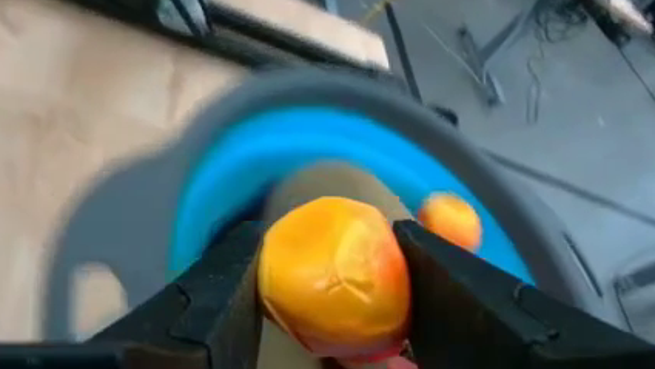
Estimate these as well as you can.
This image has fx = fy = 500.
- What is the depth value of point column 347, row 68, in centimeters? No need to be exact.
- ~66 cm.
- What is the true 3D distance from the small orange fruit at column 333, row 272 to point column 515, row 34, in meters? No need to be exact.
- ~2.97 m.
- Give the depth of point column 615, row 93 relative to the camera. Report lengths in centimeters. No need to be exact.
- ~415 cm.
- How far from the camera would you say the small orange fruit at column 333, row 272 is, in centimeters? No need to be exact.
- ~9 cm.
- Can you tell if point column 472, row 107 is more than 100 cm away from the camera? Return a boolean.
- True
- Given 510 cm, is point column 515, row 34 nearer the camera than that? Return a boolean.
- True
